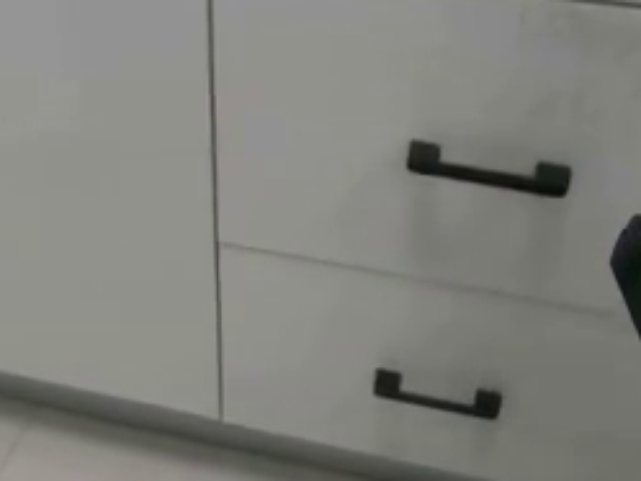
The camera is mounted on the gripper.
Operator: How far is point (395, 147) from me, looking through this camera? Use centimetres. No need to be exact. Spell it out.
Robot: fifty-four centimetres
Operator: Which one is closer to the lens, point (99, 45) or point (338, 338), in this image?
Robot: point (99, 45)
Operator: What's the distance from my viewpoint to point (366, 189)? Use centimetres. No need to be exact. Spell it out.
Robot: fifty-six centimetres
